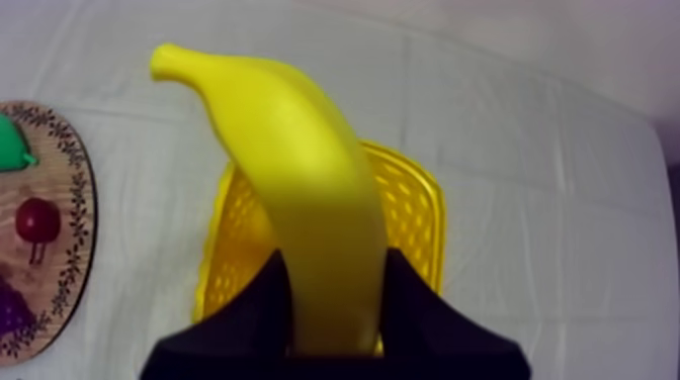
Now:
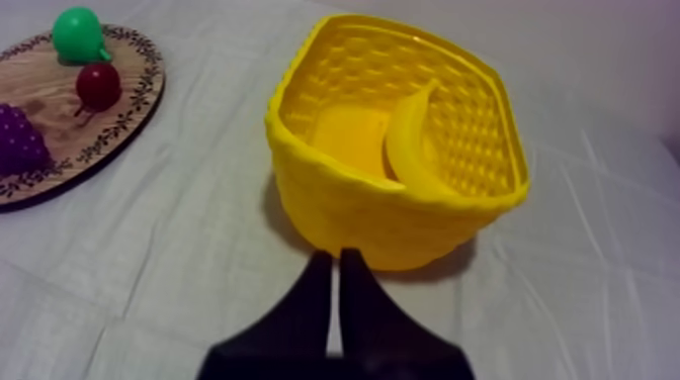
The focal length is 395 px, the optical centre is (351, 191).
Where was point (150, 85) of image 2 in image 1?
[83, 204]
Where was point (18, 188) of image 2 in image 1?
[19, 347]
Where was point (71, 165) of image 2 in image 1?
[50, 319]
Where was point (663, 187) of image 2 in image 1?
[639, 196]
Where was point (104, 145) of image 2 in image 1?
[67, 293]
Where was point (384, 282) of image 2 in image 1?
out of view
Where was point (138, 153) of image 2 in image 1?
[97, 291]
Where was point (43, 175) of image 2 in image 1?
[32, 331]
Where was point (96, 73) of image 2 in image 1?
[31, 221]
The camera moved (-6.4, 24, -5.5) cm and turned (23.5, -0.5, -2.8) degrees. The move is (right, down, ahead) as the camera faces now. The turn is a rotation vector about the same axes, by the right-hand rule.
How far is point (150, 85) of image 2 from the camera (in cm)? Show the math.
Match in image 1: (83, 204)
Lens distortion: too large to triangulate
Depth by eye: about 35.7 cm
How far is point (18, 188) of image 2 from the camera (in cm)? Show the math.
Match in image 1: (19, 347)
Lens distortion: too large to triangulate
Depth by eye: about 24.7 cm
